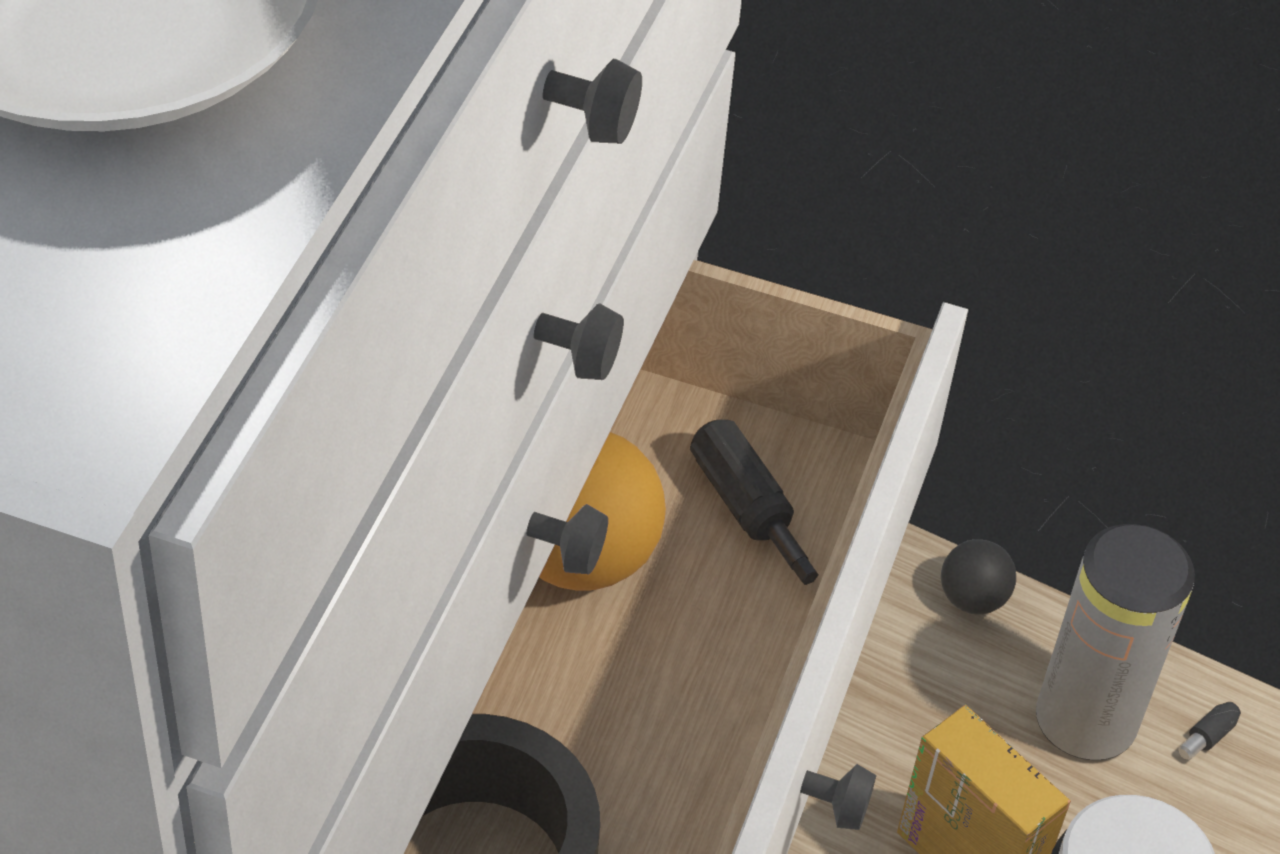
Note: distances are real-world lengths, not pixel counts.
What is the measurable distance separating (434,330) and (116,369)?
0.148 m

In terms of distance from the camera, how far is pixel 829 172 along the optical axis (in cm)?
270.2

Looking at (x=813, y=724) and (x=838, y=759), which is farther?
(x=838, y=759)

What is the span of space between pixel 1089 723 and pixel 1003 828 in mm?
113

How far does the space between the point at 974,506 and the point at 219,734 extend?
179.8 cm

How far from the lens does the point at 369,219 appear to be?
0.669 meters

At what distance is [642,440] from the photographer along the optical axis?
1.197m

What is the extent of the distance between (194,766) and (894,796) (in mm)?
583

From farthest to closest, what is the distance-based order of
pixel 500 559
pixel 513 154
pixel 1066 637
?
pixel 1066 637 → pixel 500 559 → pixel 513 154

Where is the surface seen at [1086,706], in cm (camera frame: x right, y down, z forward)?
(22.1, 13.8, 120.5)

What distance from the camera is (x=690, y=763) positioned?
3.528 ft

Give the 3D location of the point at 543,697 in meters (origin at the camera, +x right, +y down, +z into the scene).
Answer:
(-0.043, 0.121, 1.094)

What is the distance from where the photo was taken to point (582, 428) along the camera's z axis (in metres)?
0.995

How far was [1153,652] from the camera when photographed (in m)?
1.170

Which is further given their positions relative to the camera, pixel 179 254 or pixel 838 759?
pixel 838 759

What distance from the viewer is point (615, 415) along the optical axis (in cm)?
105.4

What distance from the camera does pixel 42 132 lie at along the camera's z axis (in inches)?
26.18
